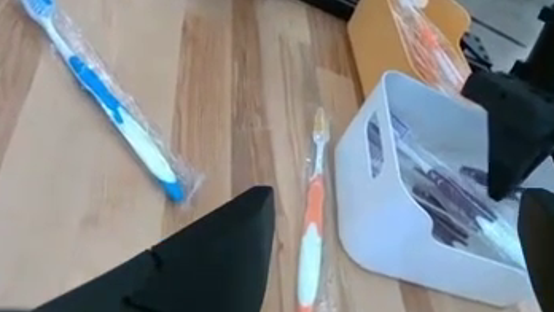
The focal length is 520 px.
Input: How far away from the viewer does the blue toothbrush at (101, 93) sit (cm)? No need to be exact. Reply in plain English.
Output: Looking through the camera, the blue toothbrush at (101, 93) is about 35 cm away.
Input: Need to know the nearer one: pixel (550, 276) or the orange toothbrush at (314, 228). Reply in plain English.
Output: Of pixel (550, 276) and the orange toothbrush at (314, 228), the lower depth value goes to pixel (550, 276).
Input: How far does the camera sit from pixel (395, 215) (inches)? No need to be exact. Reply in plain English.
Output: From the lens, pixel (395, 215) is about 13 in away.
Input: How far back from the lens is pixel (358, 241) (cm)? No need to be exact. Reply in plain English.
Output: The camera sees pixel (358, 241) at a depth of 36 cm.
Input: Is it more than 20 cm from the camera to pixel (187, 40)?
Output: Yep
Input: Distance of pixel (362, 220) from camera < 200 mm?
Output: Nope
